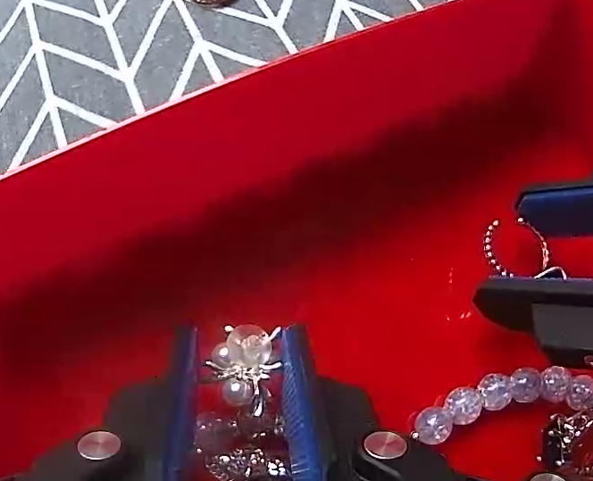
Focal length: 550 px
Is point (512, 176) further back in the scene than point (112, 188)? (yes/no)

yes

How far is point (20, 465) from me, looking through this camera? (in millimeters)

119

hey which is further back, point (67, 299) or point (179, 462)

point (67, 299)

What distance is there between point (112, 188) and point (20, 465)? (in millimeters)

75

